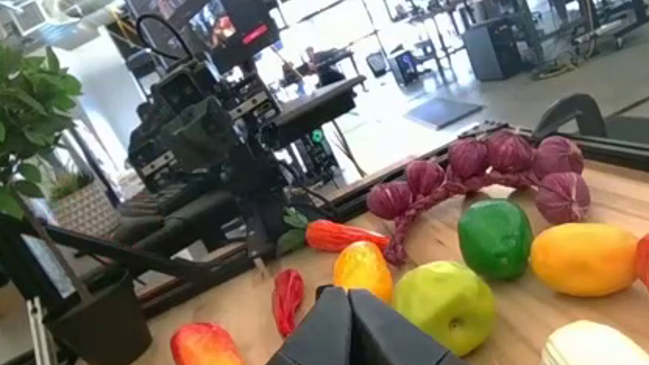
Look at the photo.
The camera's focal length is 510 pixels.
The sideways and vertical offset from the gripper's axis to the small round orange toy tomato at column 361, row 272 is 4 centimetres to the right and 16 centimetres down.
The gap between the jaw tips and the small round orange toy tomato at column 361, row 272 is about 39 centimetres.
